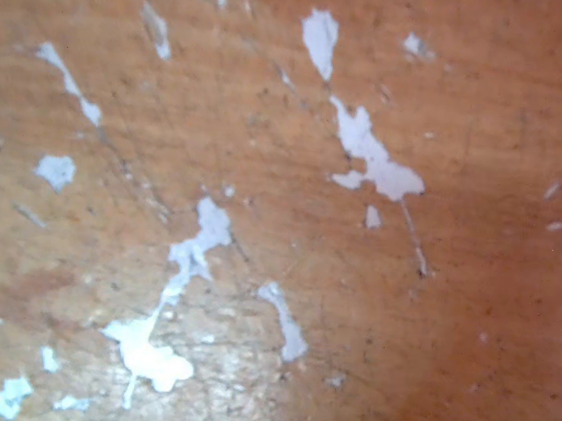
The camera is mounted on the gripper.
Prompt: Let me check the distance from point (377, 63) to point (199, 378). (in centimetres) Just the number.
Response: 6

Prompt: Has the surface among white flecks at (362, 149) got more than 4 cm of space between it and the camera? (yes/no)
Response: yes

